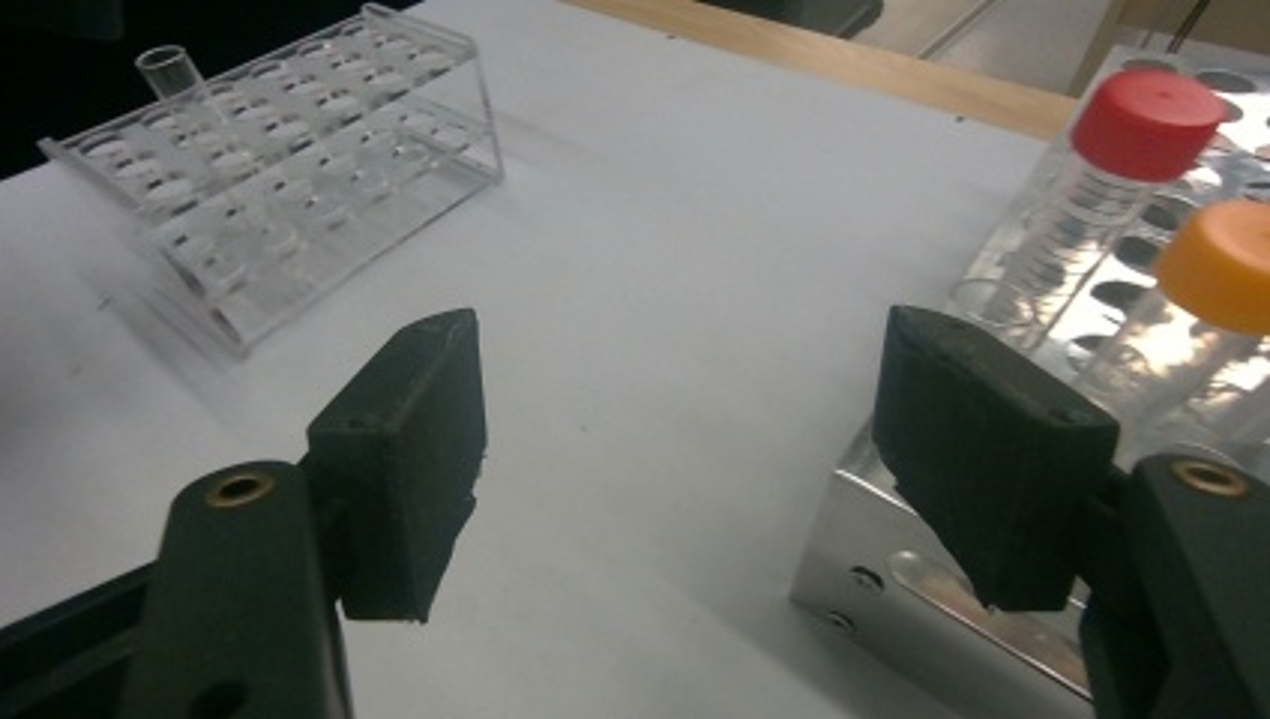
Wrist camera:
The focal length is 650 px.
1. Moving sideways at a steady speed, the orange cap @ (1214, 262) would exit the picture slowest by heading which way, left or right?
left
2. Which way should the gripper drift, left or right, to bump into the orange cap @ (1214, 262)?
right
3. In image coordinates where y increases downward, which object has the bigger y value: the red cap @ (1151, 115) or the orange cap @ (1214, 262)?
the orange cap
